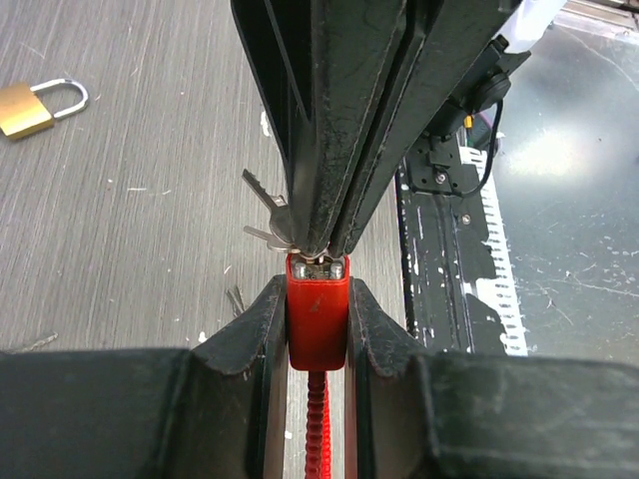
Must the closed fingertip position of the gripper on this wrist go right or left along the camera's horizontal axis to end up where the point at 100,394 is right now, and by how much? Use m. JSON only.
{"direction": "left", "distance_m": 0.016}

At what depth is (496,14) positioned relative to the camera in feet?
0.234

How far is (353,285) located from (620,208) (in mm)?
567

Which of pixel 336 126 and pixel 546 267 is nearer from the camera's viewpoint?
pixel 336 126

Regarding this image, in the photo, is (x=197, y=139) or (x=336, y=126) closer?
(x=336, y=126)

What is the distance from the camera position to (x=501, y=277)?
0.435 metres

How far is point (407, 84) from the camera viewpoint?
0.258 feet

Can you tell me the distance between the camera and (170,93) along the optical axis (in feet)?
1.357

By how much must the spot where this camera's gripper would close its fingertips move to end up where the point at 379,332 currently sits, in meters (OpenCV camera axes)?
(0.016, 0.004, -0.059)

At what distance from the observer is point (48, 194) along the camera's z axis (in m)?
0.344

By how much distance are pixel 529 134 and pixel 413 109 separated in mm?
539

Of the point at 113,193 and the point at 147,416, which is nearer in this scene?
the point at 147,416

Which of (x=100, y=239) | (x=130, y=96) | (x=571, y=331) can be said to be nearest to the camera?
(x=100, y=239)

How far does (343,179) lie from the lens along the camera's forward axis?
0.311ft

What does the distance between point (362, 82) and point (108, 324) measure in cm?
32.0

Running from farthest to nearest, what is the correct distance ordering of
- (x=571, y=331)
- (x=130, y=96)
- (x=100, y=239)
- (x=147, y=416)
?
(x=571, y=331) → (x=130, y=96) → (x=100, y=239) → (x=147, y=416)

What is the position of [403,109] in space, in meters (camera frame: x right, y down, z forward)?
(0.018, -0.028, 0.083)

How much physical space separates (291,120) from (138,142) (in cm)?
32.8

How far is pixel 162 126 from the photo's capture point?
15.65 inches

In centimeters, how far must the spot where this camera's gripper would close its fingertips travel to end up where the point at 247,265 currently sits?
22.8

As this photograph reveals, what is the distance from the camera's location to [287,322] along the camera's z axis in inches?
3.84

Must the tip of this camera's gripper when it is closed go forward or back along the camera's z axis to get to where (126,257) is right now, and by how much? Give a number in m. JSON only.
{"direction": "forward", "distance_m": 0.193}

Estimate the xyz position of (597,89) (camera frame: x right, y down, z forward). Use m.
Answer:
(0.442, -0.242, 0.615)

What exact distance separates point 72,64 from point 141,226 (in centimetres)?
19.4

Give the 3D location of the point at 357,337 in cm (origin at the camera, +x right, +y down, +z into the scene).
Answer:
(0.9, 2.2, 8.9)

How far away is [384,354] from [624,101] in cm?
76.4

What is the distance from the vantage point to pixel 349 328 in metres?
0.094
